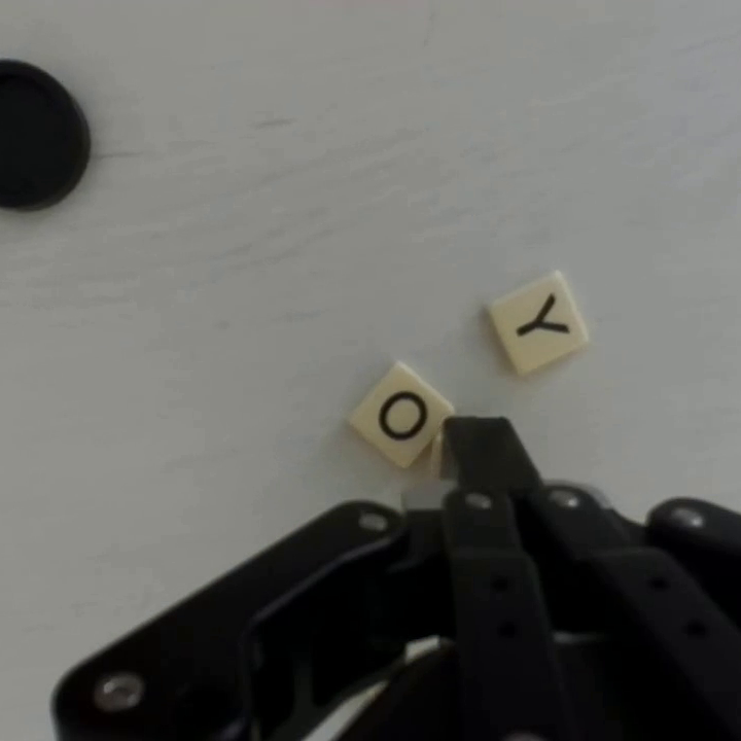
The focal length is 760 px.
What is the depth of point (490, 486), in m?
0.133
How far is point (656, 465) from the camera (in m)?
0.183
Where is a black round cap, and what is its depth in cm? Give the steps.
Pixel: (13, 133)
Opposite edges: (13, 60), (13, 209)
Apparent span = 209 - 60 = 149 px
Real span: about 3.2 cm
Depth = focal length * real span / apparent span = 760 * 3.2 / 149 = 16.3 cm
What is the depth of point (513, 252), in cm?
17.7
